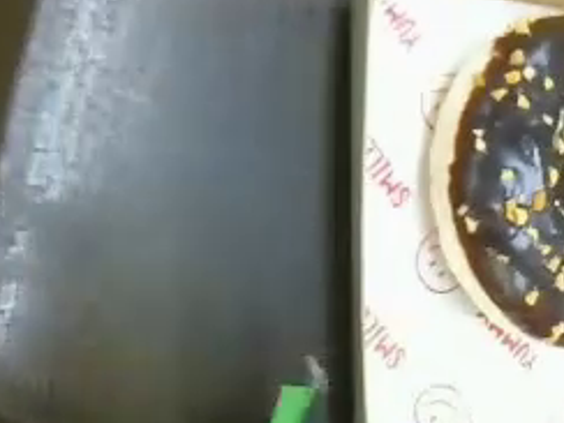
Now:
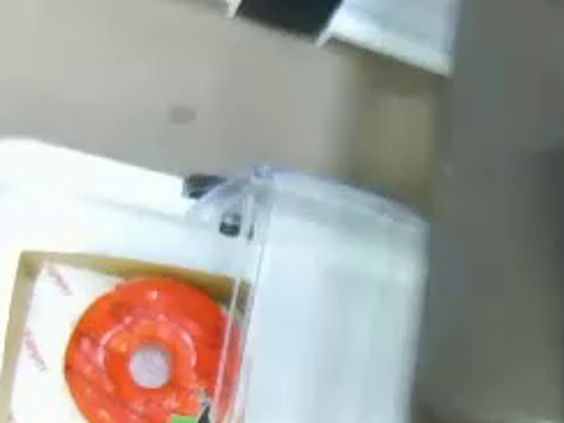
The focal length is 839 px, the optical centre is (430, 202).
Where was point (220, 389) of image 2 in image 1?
hidden
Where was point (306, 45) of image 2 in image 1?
out of view
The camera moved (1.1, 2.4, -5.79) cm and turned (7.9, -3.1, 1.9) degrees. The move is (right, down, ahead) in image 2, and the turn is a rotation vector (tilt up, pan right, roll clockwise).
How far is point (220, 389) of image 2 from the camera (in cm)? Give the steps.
Same point in image 1: hidden, so can't triangulate
Estimated depth ≈ 41.9 cm
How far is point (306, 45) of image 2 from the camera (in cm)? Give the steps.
Same point in image 1: out of view, so can't triangulate
Estimated depth ≈ 51.1 cm
